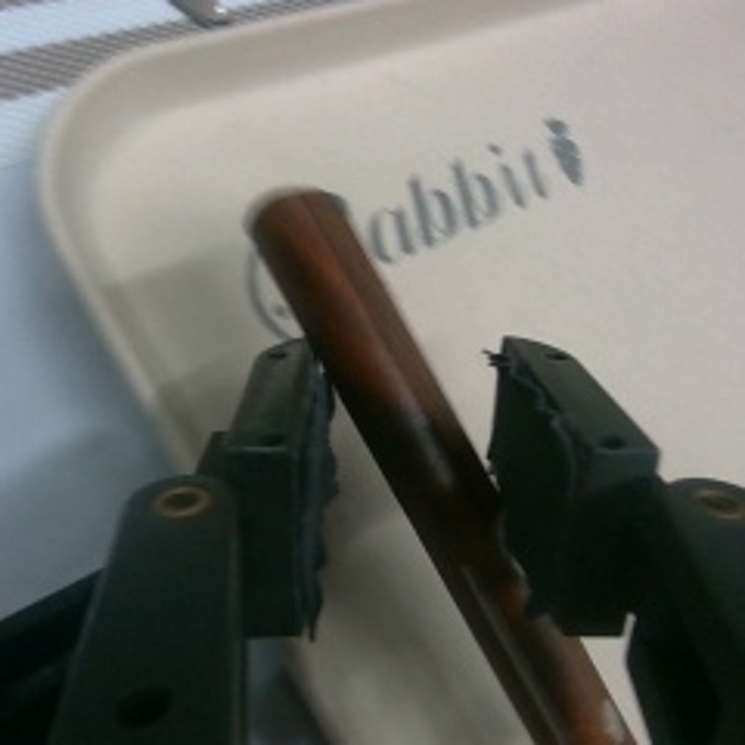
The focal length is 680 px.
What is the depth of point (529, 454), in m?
0.086
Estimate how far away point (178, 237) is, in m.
0.131
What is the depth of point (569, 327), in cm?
15.3
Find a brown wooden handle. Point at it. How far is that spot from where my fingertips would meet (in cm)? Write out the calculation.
Where the fingertips would meet: at (405, 418), depth ≈ 11.4 cm
Brown wooden handle: at (311, 256), depth ≈ 9.1 cm
Forward = object depth - fingertip depth = 9.1 - 11.4 = -2.3 cm
Right of the fingertips ≈ -1.4 cm
Down from the fingertips ≈ -2.3 cm
Straight-line distance = sqrt(forward^2 + right^2 + down^2) = sqrt((-2.3)^2 + (-1.4)^2 + (-2.3)^2) = 3.5 cm
